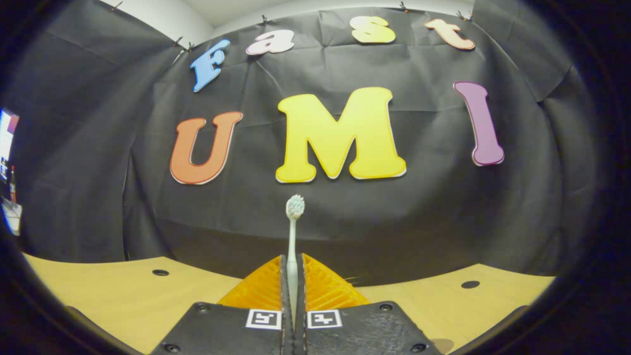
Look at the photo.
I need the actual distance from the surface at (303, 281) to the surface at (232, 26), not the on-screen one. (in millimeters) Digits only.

2551

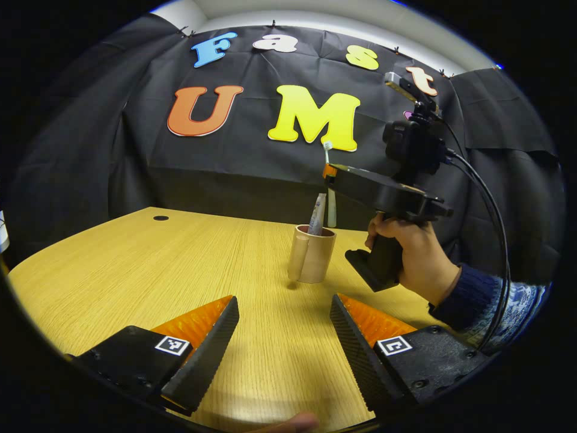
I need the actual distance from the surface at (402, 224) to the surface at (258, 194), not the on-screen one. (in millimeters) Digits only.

562

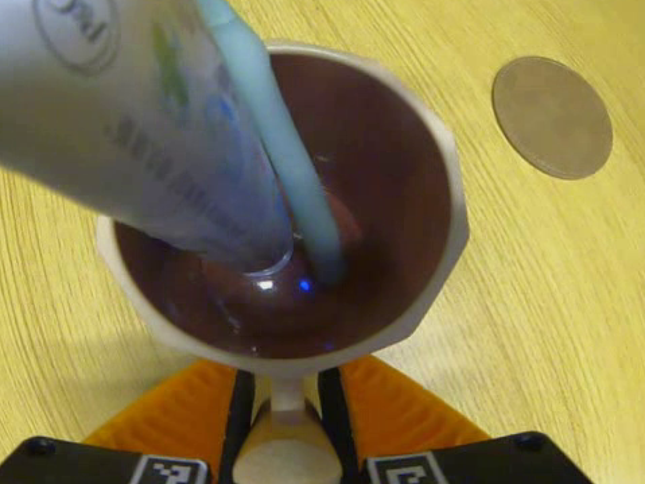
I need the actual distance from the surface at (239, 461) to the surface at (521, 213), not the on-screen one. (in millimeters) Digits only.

187

